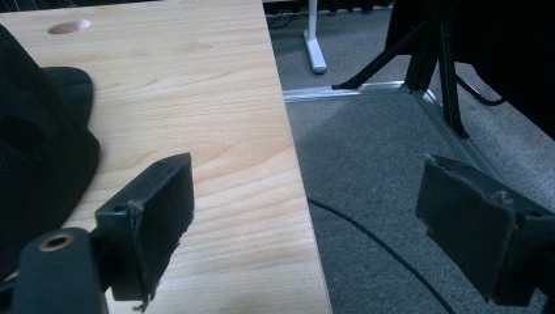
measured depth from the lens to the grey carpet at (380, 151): 102.4 cm.
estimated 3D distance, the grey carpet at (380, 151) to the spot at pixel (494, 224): 101.2 cm.
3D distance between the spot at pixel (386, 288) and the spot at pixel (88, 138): 72.5 cm.
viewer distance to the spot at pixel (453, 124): 103.9 cm.
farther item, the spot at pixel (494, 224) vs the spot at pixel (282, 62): The spot at pixel (282, 62).
